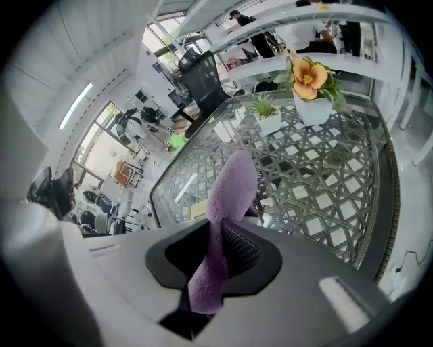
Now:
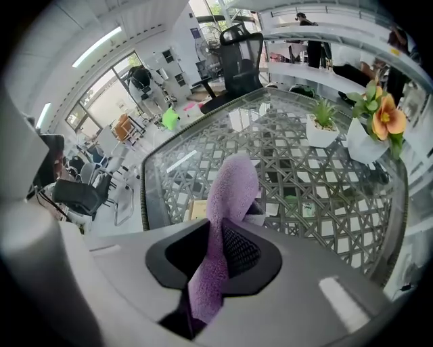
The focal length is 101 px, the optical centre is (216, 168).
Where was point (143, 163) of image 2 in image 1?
[149, 198]
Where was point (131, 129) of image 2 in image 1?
[130, 173]
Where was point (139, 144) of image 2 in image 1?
[141, 185]
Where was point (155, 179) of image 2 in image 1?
[162, 204]
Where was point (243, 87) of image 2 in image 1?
[213, 102]
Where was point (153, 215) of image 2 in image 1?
hidden
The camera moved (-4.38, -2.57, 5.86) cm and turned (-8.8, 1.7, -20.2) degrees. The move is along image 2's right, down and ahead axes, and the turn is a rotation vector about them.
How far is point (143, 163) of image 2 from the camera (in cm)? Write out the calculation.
In image 1: (149, 198)
Lens distortion: too large to triangulate
Estimated depth ≈ 30.5 cm
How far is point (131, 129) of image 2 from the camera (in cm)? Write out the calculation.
In image 1: (130, 173)
Lens distortion: too large to triangulate
Estimated depth ≈ 194.9 cm
